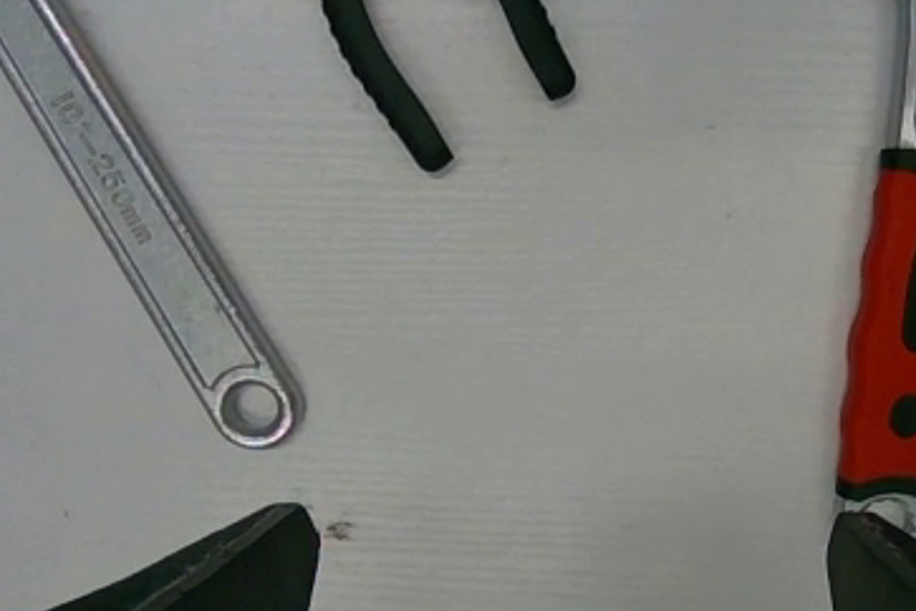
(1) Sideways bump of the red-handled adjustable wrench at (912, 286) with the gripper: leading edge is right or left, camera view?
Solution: right
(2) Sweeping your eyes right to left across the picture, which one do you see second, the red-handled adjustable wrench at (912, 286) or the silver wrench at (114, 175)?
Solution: the silver wrench
